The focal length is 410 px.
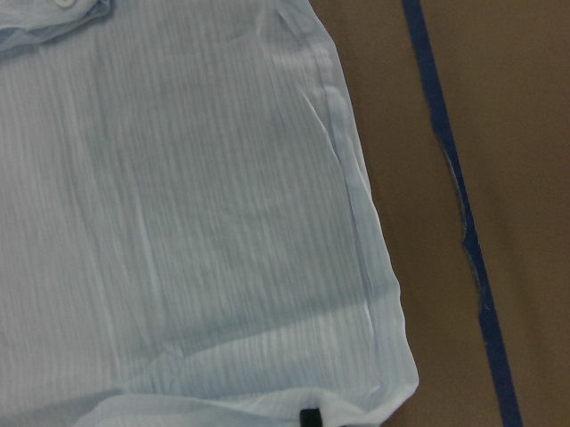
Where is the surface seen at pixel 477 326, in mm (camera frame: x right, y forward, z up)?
(104, 224, -62)

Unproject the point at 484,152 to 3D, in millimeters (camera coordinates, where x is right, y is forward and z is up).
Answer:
(109, 225, 33)

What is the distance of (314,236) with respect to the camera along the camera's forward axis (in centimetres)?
23.3

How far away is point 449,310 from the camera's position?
0.739ft

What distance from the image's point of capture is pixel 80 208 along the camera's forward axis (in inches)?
9.70

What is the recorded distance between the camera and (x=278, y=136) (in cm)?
23.5

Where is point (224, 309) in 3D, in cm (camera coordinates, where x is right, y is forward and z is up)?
(-3.5, 23.7, -5.6)

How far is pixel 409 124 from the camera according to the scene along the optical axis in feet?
0.75

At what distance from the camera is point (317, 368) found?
22.9 cm

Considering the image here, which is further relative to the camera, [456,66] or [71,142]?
[71,142]

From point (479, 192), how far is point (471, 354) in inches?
3.48

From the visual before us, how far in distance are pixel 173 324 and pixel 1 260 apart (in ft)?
0.37

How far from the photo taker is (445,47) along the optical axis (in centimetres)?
22.8

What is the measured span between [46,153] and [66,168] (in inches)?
0.63

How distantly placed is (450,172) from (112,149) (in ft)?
0.64

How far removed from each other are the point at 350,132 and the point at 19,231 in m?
0.21

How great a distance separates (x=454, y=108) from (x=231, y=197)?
0.13 m

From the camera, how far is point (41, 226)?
247 mm

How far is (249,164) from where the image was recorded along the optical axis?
0.24 m
